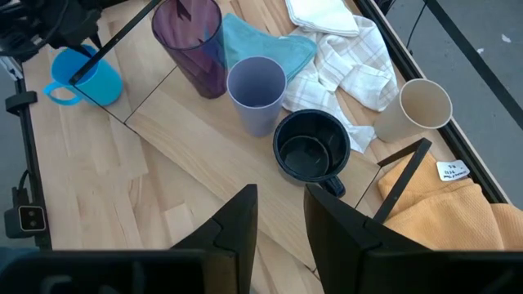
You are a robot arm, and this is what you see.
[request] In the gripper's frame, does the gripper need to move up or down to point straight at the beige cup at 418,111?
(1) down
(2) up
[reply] (1) down
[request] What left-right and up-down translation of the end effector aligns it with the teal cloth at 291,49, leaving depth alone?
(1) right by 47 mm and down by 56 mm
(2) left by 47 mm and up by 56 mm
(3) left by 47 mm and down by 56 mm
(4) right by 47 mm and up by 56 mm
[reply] (4) right by 47 mm and up by 56 mm
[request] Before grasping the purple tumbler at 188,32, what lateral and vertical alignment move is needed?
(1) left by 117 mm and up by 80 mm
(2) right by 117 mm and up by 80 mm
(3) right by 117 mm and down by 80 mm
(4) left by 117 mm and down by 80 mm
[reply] (1) left by 117 mm and up by 80 mm
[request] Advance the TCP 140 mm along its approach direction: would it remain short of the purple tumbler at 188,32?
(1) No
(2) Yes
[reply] (2) Yes
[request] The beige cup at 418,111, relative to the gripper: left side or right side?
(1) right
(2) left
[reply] (1) right
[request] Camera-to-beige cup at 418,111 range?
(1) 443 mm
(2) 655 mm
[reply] (1) 443 mm
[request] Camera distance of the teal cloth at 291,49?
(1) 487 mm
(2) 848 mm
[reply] (1) 487 mm
